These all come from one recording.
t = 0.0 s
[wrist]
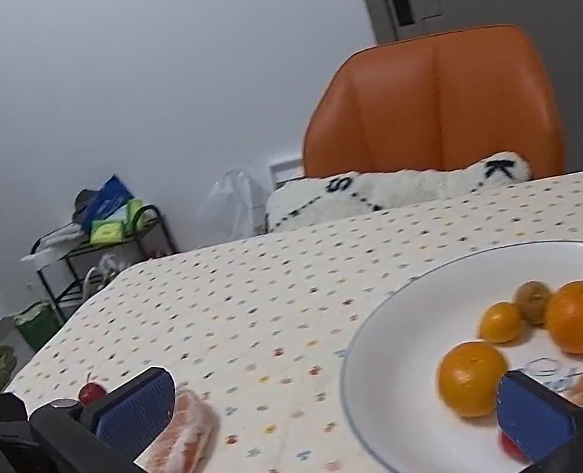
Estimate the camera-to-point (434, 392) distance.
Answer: 267 millimeters
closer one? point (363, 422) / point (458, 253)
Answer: Point (363, 422)
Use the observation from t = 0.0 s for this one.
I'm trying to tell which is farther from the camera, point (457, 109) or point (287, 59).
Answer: Point (287, 59)
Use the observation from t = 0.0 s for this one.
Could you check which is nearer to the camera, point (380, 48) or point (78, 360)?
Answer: Point (78, 360)
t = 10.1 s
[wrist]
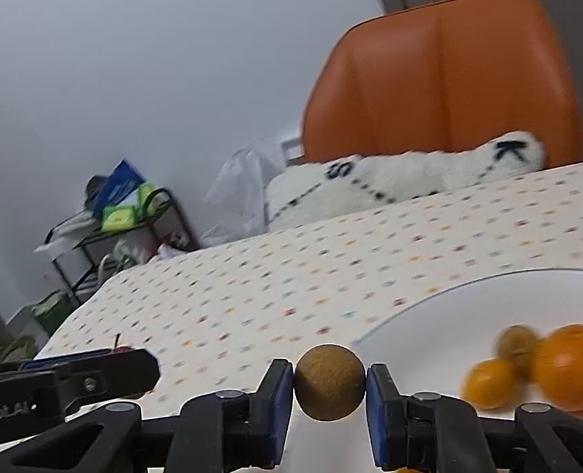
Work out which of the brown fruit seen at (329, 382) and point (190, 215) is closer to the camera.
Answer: The brown fruit seen at (329, 382)
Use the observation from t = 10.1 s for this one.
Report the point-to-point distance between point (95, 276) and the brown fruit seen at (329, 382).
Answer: 2345 millimeters
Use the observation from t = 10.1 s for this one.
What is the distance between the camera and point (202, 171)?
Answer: 1944 millimeters
